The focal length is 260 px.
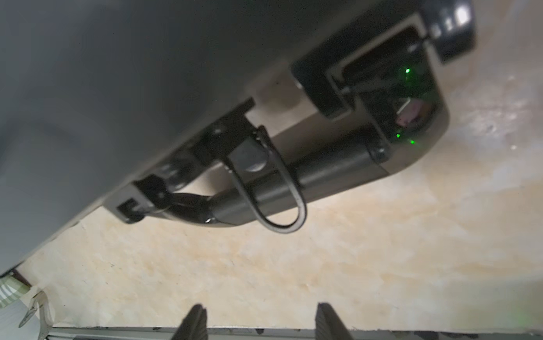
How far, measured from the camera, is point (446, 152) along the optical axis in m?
0.106

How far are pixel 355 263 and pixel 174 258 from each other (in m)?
0.167

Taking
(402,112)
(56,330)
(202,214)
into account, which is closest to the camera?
(402,112)

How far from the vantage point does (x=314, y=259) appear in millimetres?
170

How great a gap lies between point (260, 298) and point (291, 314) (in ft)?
0.086

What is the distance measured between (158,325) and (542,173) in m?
0.392

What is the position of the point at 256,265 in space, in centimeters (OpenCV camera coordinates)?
(-1.2, 6.5, 19.9)

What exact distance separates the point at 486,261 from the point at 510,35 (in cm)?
9.1

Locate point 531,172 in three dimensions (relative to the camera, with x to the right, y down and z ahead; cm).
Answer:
(9.5, 0.0, 9.8)

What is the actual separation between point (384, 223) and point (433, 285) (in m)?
0.042

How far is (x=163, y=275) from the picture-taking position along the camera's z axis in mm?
273

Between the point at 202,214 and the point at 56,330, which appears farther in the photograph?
the point at 56,330

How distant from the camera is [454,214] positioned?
11.8 cm

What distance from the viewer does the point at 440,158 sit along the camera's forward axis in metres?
0.109

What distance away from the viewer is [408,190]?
0.396 feet

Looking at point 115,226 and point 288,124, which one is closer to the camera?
point 288,124

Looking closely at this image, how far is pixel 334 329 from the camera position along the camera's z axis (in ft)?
0.265

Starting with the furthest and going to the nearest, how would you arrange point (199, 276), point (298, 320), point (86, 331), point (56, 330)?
1. point (56, 330)
2. point (86, 331)
3. point (199, 276)
4. point (298, 320)

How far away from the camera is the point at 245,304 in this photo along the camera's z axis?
23.3 cm

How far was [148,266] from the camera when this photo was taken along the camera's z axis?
0.277 metres

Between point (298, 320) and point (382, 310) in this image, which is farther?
point (298, 320)

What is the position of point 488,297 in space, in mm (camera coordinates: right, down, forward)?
(104, 56, 133)
